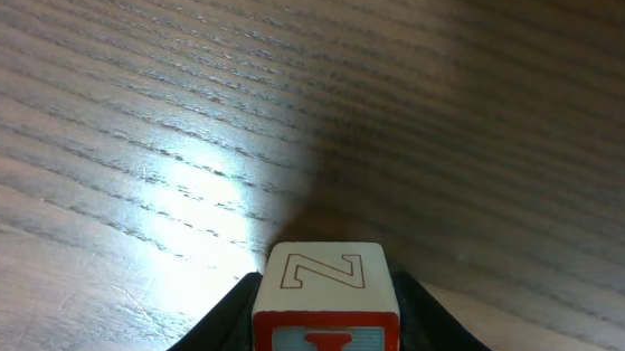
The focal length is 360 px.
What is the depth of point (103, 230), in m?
0.102
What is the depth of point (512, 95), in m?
0.090
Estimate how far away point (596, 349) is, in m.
0.107
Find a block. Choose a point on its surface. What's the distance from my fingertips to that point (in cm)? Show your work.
Where the fingertips would meet: pixel (321, 300), depth: about 9.5 cm
Block: pixel (327, 312), depth: about 7.2 cm
Ahead = object depth - fingertip depth = 7.2 - 9.5 = -2.3 cm
Right of the fingertips: about 0.1 cm
Down from the fingertips: about -0.6 cm
Total distance = sqrt(ahead^2 + right^2 + down^2) = sqrt((-2.3)^2 + 0.1^2 + (-0.6)^2) = 2.4 cm
